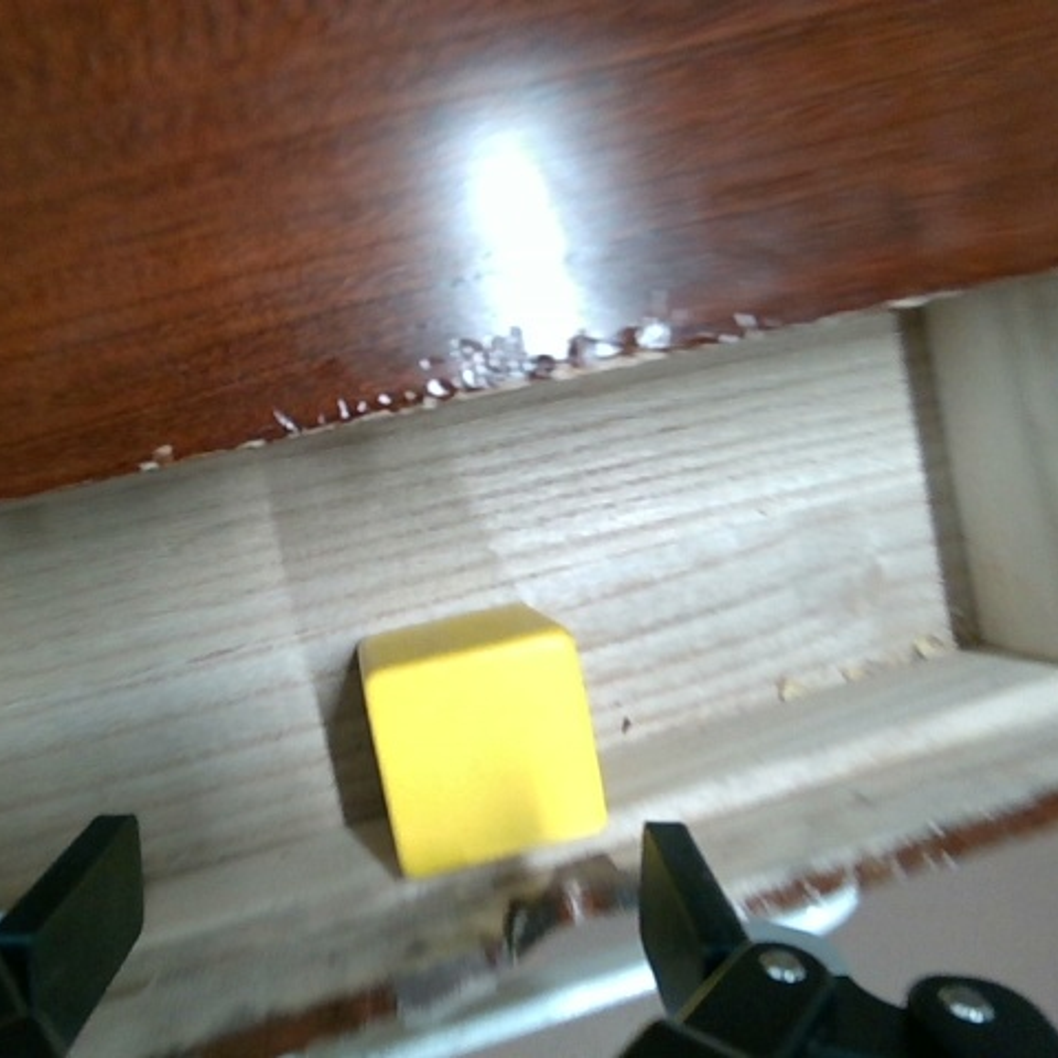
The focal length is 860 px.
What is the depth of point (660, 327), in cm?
15.4
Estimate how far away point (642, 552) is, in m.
0.242
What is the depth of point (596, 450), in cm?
23.9
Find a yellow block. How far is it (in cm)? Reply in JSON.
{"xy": [477, 695], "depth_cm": 19.4}
